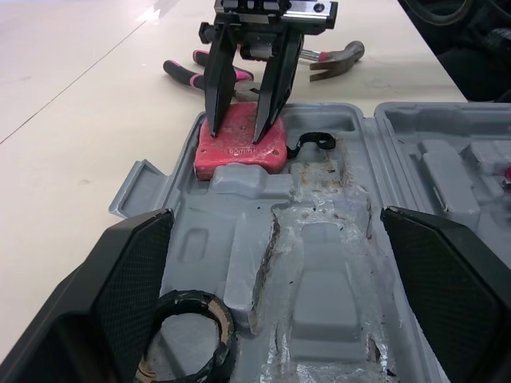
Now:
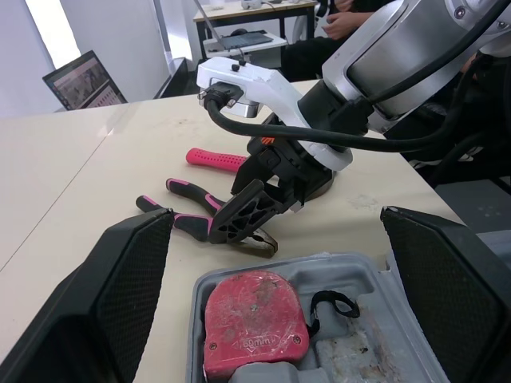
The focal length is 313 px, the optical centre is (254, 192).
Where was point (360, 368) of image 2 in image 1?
[323, 180]
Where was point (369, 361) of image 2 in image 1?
[332, 178]
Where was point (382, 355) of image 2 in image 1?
[344, 171]
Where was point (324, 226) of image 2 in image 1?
[331, 98]
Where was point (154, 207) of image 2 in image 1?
[177, 68]
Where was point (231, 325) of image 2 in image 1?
[221, 137]
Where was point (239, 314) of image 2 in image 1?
[229, 131]
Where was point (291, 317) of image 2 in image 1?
[274, 136]
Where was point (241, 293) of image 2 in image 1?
[235, 117]
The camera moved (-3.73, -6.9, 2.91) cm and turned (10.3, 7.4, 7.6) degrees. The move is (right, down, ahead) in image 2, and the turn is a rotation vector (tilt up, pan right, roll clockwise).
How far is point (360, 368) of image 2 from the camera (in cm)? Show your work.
In image 1: (323, 180)
Lens distortion: small
Corrected for the turn = (323, 180) rotated by (-10.3, -7.4, -7.6) degrees = (283, 230)
Shift in y = 230 - 368 = -138 px
Pixels from centre = 230 - 192 = 38 px
Depth = (focal length * move down - pixels from centre * move ahead) / shift = (313 * (-6.9) - 38 * 2.91) / (-138) = (-2159.7 - 110.58) / (-138) = -2270.28 / (-138) = 16.5 cm
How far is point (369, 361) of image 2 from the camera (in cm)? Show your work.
In image 1: (332, 178)
Lens distortion: small
Corrected for the turn = (332, 178) rotated by (-10.3, -7.4, -7.6) degrees = (292, 227)
Shift in y = 227 - 361 = -134 px
Pixels from centre = 227 - 192 = 35 px
Depth = (focal length * move down - pixels from centre * move ahead) / shift = (313 * (-6.9) - 35 * 2.91) / (-134) = (-2159.7 - 101.85) / (-134) = -2261.55 / (-134) = 16.9 cm
